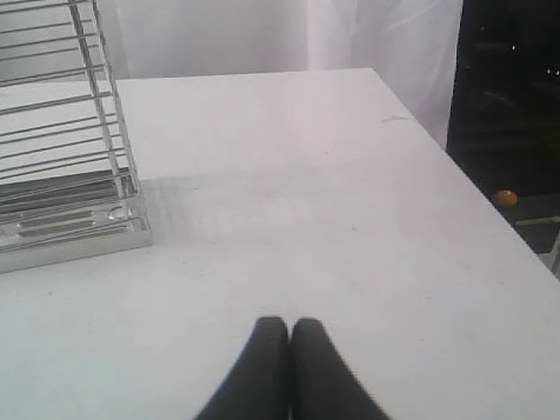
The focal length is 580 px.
Query: By what amount is point (341,98) deeper than the holder located at (20,140)? Answer in a sentence.
Result: Along the viewing axis, point (341,98) lies beyond the holder located at (20,140) by 0.090 m.
Query: Find out if point (226,217) is farther than 0.2 m from the camera
(yes/no)
Result: yes
Query: Depth reading at point (64,197)? Answer in a sentence.
Result: The distance from the camera to point (64,197) comes out to 0.482 m.
Query: More than 2 m between the camera and point (524,127)? (yes/no)
Result: no
Query: Is point (134,121) farther from the camera than point (487,131), or is it the other way around? Answer in a sentence.
Result: Of point (134,121) and point (487,131), the one with the larger depth is point (487,131).
Query: Determine whether point (519,4) is located at a distance greater than 3.2 m from the camera. (yes/no)
Result: no
Query: Estimate the real-world distance between point (487,131) and the holder located at (20,140). Answer in a sentence.
Result: Between point (487,131) and the holder located at (20,140), the distance is 1.437 m.
